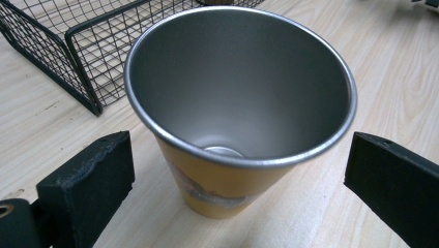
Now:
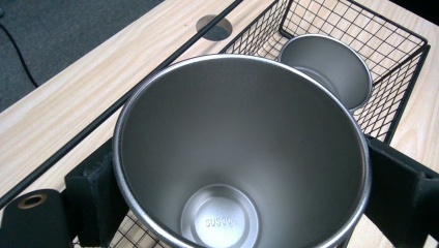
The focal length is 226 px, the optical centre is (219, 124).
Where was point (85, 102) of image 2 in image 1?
out of view
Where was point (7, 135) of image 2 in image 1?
out of view
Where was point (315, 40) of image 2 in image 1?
out of view
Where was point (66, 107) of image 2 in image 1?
out of view
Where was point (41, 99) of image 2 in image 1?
out of view
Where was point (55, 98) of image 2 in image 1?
out of view
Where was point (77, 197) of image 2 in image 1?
on the gripper
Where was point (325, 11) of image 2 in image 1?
out of view
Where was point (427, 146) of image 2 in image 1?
[321, 17]
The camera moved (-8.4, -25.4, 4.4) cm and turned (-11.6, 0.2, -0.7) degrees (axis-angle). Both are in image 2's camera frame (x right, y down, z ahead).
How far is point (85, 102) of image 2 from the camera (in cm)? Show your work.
Same point in image 1: out of view, so can't triangulate
Estimated depth ≈ 24.4 cm
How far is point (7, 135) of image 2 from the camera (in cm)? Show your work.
Same point in image 1: out of view, so can't triangulate
Estimated depth ≈ 22.2 cm
